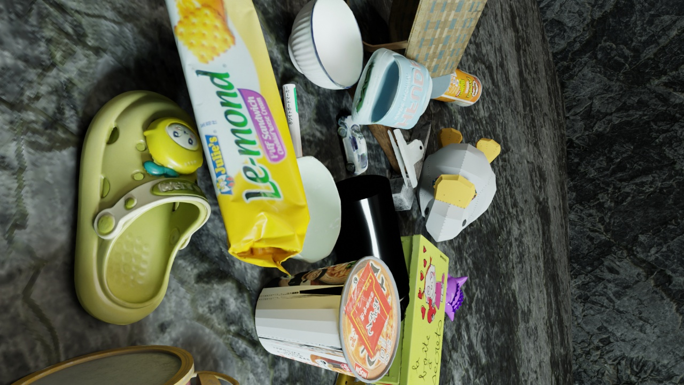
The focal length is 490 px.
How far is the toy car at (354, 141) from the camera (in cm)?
71.9
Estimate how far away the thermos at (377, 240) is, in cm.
65.4
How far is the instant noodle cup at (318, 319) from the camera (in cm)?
52.5
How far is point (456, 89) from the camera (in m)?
1.010
